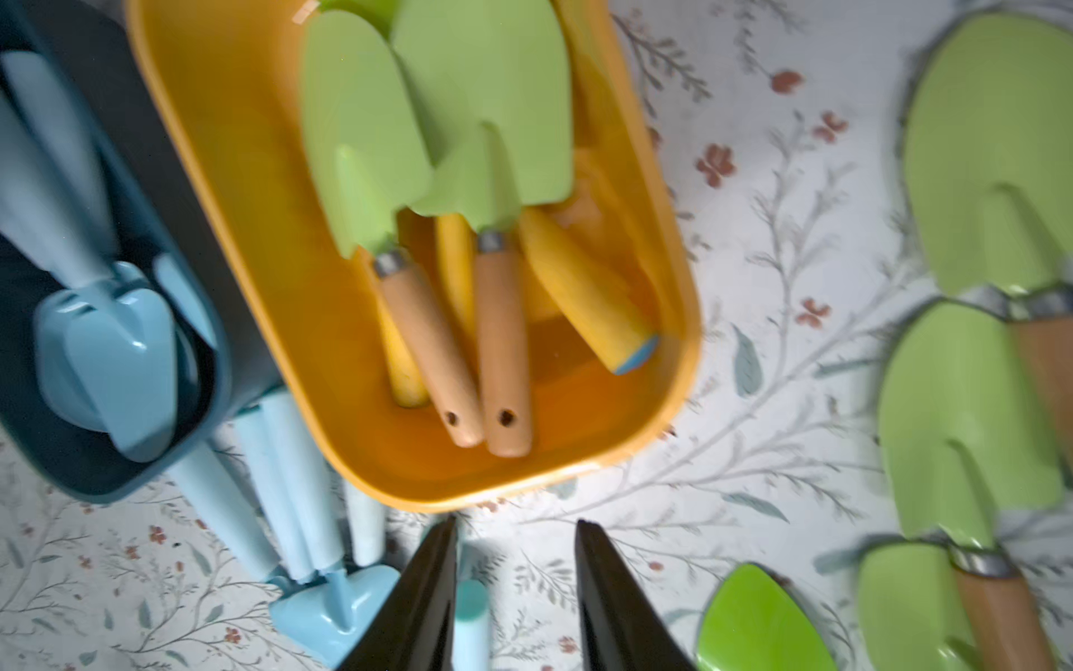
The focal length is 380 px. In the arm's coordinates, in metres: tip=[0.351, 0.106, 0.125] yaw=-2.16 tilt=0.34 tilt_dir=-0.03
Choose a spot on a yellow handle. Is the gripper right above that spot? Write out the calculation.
Yellow handle: pixel (598, 308)
Spot straight below the gripper: (553, 422)
Error right in the image ≈ 0.017 m
Error up in the image ≈ 0.048 m
Image right, in the arm's axes = (cos(yaw), sin(yaw)) = (cos(-2.16), sin(-2.16)) = (-0.556, -0.831)
Image up, in the arm's axes = (-sin(yaw), cos(yaw)) = (0.831, -0.556)
Move = error right · image right + error up · image up = 0.017 · (-0.556, -0.831) + 0.048 · (0.831, -0.556) = (0.030, -0.041) m
New position = tip + move = (0.351, 0.106) + (0.030, -0.041) = (0.381, 0.065) m
Distance to move = √(0.030² + (-0.041)²) = 0.051 m
Lined up (within 0.02 m)? 0.051 ≥ 0.02, so no
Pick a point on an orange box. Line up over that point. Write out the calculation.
Orange box: pixel (218, 54)
Spot straight below the gripper: (553, 422)
Error right in the image ≈ -0.151 m
Error up in the image ≈ 0.149 m
Image right, in the arm's axes = (cos(yaw), sin(yaw)) = (cos(-2.16), sin(-2.16)) = (-0.556, -0.831)
Image up, in the arm's axes = (-sin(yaw), cos(yaw)) = (0.831, -0.556)
Move = error right · image right + error up · image up = -0.151 · (-0.556, -0.831) + 0.149 · (0.831, -0.556) = (0.208, 0.043) m
New position = tip + move = (0.351, 0.106) + (0.208, 0.043) = (0.559, 0.149) m
Distance to move = √(0.208² + 0.043²) = 0.212 m
Already lined up (within 0.02 m)? 0.212 ≥ 0.02, so no
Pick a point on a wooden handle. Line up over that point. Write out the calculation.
Wooden handle: pixel (501, 311)
Spot straight below the gripper: (553, 422)
Error right in the image ≈ -0.023 m
Error up in the image ≈ 0.046 m
Image right, in the arm's axes = (cos(yaw), sin(yaw)) = (cos(-2.16), sin(-2.16)) = (-0.556, -0.831)
Image up, in the arm's axes = (-sin(yaw), cos(yaw)) = (0.831, -0.556)
Move = error right · image right + error up · image up = -0.023 · (-0.556, -0.831) + 0.046 · (0.831, -0.556) = (0.051, -0.006) m
New position = tip + move = (0.351, 0.106) + (0.051, -0.006) = (0.402, 0.100) m
Distance to move = √(0.051² + (-0.006)²) = 0.051 m
Already lined up (within 0.02 m)? 0.051 ≥ 0.02, so no
